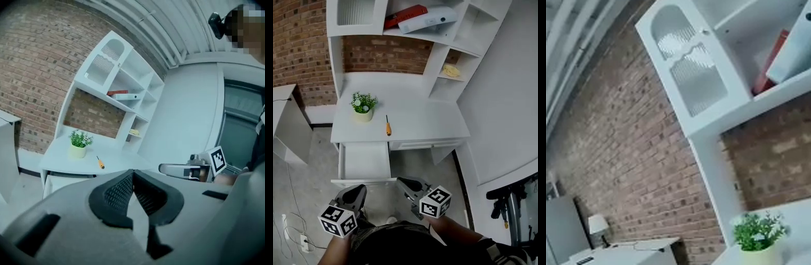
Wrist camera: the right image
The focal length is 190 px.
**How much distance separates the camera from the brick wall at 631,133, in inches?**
60.7 in

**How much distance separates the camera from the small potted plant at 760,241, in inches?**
18.6 in

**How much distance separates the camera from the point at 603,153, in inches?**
71.1 in

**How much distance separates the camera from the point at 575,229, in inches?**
80.3 in

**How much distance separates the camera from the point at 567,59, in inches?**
67.4 in

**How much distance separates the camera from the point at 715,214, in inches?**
43.6 in

